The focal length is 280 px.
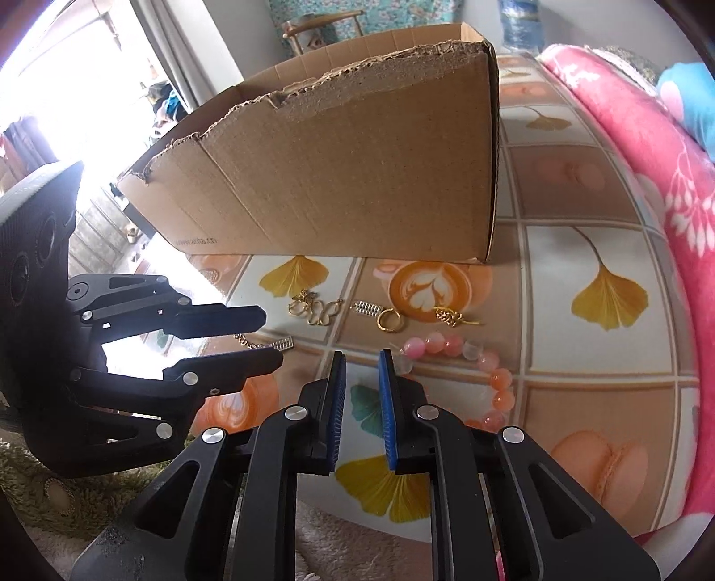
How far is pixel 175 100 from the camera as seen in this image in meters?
0.999

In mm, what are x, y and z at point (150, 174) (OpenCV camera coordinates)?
(-153, -85, 137)

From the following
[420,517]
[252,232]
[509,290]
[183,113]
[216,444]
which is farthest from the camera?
[183,113]

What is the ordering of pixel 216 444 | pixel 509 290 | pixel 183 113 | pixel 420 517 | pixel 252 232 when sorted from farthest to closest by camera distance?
pixel 183 113, pixel 252 232, pixel 509 290, pixel 420 517, pixel 216 444

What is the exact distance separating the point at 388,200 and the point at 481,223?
4.5cm

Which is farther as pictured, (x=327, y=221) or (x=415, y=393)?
(x=327, y=221)

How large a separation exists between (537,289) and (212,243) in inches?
9.54

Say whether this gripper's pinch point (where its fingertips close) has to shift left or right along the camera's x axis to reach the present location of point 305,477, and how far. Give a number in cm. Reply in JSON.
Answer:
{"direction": "left", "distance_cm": 3.1}

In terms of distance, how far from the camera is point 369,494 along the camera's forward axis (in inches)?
3.99

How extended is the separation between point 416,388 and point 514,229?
0.384ft

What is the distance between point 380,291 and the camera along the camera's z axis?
156mm

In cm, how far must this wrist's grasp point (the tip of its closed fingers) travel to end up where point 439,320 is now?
4.4

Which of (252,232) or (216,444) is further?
(252,232)

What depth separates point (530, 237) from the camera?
0.467 feet

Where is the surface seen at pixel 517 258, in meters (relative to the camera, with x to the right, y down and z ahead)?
(0.087, -0.020, 0.140)

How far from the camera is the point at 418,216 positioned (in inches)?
4.97

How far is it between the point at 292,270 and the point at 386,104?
13.2 centimetres

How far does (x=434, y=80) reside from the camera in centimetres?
6.6

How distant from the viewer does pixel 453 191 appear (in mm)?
107

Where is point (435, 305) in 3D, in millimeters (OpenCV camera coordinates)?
(36, 6, 142)

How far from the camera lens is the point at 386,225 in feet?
0.456

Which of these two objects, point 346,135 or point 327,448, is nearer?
point 327,448

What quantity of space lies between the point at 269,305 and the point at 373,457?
0.116m

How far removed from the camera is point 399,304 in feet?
0.489

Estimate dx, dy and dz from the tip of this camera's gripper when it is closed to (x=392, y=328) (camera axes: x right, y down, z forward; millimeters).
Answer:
(13, -18, 13)

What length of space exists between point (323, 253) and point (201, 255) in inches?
5.84

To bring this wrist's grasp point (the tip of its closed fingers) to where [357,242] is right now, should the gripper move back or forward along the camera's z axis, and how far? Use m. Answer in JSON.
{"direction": "forward", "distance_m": 0.030}
